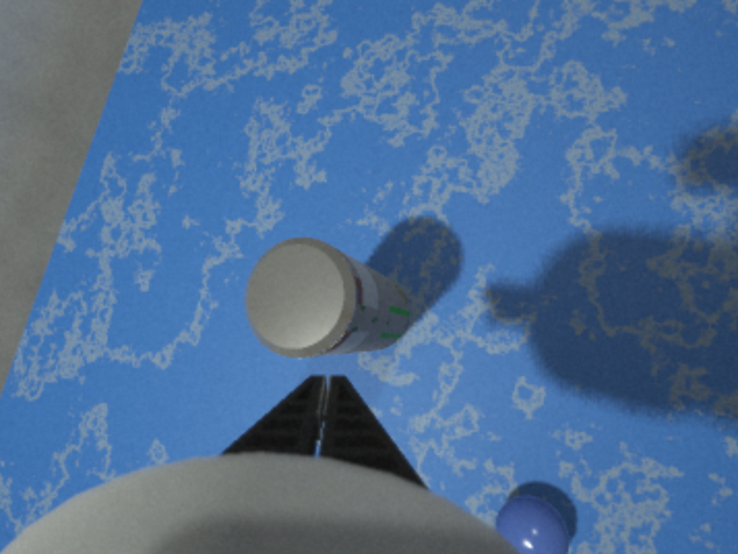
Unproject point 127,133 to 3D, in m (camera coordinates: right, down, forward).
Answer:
(-0.214, -0.128, 0.405)

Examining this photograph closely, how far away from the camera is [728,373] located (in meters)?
0.27

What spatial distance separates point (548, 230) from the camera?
0.986 feet

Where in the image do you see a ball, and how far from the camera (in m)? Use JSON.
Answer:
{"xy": [534, 532], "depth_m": 0.247}

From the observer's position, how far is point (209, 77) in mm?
389

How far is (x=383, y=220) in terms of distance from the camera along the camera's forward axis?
1.087 feet

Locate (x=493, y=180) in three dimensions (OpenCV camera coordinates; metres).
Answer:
(0.086, -0.066, 0.314)

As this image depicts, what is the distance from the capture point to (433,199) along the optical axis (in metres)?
0.32

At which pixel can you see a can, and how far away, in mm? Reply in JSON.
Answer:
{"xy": [321, 302], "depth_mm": 193}

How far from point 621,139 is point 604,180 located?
0.095ft

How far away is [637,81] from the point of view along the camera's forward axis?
0.30m

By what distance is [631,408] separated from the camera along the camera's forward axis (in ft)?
0.90

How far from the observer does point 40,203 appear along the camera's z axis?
464 mm
